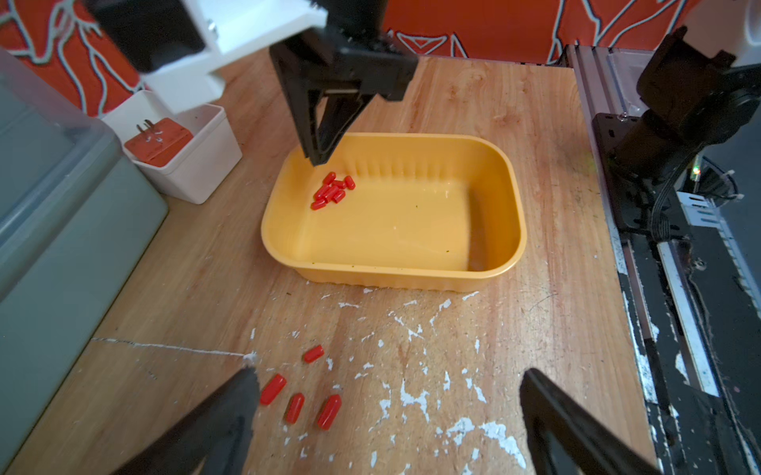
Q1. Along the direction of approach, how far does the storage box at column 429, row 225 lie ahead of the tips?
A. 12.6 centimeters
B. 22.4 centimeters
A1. B.

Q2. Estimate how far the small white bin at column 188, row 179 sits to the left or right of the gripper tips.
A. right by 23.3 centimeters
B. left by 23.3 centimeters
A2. B.

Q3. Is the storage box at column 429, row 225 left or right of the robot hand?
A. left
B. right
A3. B.

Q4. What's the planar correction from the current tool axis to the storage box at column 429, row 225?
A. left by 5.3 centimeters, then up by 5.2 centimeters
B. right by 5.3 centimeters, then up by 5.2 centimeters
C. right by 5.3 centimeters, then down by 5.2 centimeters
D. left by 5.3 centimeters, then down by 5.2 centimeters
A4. C.

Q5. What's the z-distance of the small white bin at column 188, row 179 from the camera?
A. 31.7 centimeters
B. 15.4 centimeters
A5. A.

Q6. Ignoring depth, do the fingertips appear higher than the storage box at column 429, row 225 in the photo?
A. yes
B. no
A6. B.

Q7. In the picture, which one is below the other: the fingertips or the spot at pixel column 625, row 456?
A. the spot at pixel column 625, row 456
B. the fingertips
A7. A.

